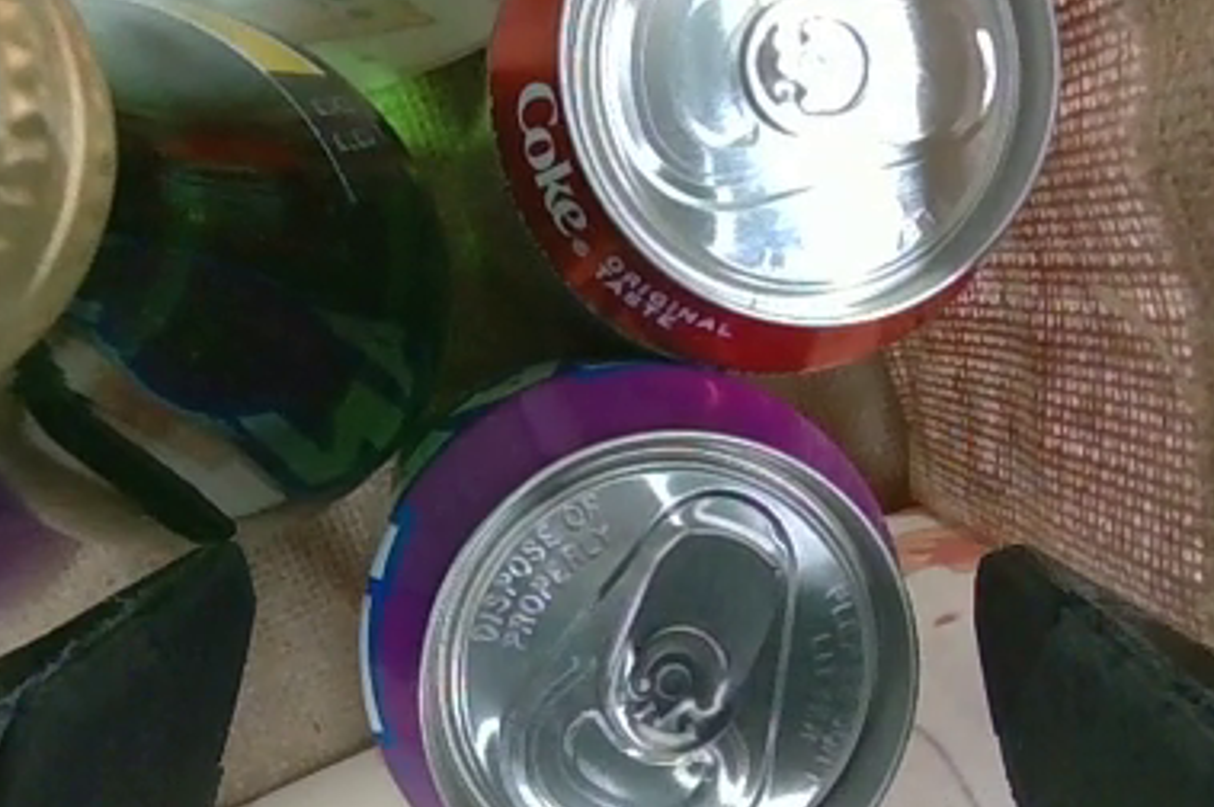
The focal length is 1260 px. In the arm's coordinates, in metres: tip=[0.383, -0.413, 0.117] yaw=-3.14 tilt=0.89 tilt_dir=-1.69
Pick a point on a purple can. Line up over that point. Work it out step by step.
Purple can: at (651, 670)
Going straight down, the gripper lands at: (613, 579)
Error right in the image ≈ 0.001 m
Error up in the image ≈ -0.008 m
Image right, in the arm's axes = (cos(yaw), sin(yaw)) = (cos(-3.14), sin(-3.14)) = (-1.000, -0.002)
Image up, in the arm's axes = (-sin(yaw), cos(yaw)) = (0.002, -1.000)
Move = error right * image right + error up * image up = 0.001 * (-1.000, -0.002) + (-0.008) * (0.002, -1.000) = (-0.001, 0.008) m
Goal = tip + move = (0.383, -0.413) + (-0.001, 0.008) = (0.382, -0.405) m
Distance to move = sqrt((-0.001)^2 + 0.008^2) = 0.008 m
Lined up before moving (within 0.02 m)? 0.008 < 0.02, so yes
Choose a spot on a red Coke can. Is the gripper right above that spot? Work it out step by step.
Red Coke can: at (799, 84)
Going straight down, the gripper lands at: (613, 579)
Error right in the image ≈ 0.016 m
Error up in the image ≈ 0.054 m
Image right, in the arm's axes = (cos(yaw), sin(yaw)) = (cos(-3.14), sin(-3.14)) = (-1.000, -0.002)
Image up, in the arm's axes = (-sin(yaw), cos(yaw)) = (0.002, -1.000)
Move = error right * image right + error up * image up = 0.016 * (-1.000, -0.002) + 0.054 * (0.002, -1.000) = (-0.016, -0.054) m
Goal = tip + move = (0.383, -0.413) + (-0.016, -0.054) = (0.367, -0.467) m
Distance to move = sqrt((-0.016)^2 + (-0.054)^2) = 0.056 m
Lined up (within 0.02 m)? 0.056 >= 0.02, so no
